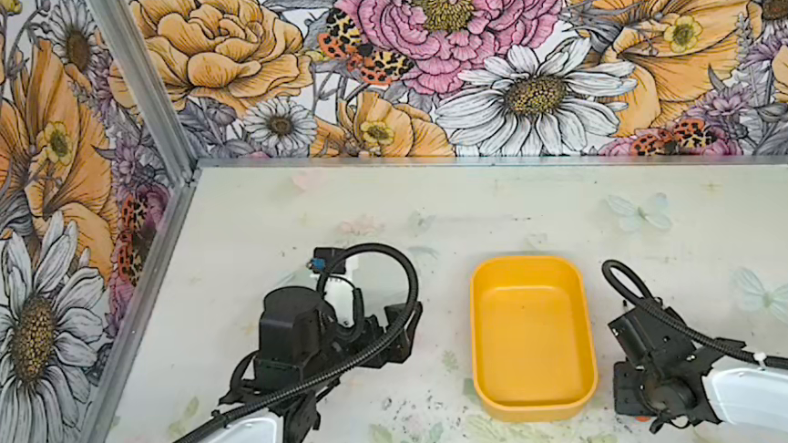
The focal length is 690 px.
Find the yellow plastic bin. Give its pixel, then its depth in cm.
(533, 350), 99.6 cm
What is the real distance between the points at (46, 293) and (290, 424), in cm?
45.5
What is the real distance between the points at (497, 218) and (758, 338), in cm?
44.4
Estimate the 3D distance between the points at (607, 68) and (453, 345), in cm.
50.9
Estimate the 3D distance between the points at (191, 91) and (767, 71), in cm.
95.7
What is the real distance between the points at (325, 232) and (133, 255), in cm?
30.7
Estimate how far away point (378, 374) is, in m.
0.97
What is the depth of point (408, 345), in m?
0.82
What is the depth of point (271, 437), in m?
0.63
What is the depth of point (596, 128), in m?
1.23
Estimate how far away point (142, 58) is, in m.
1.08
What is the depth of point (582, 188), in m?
1.23
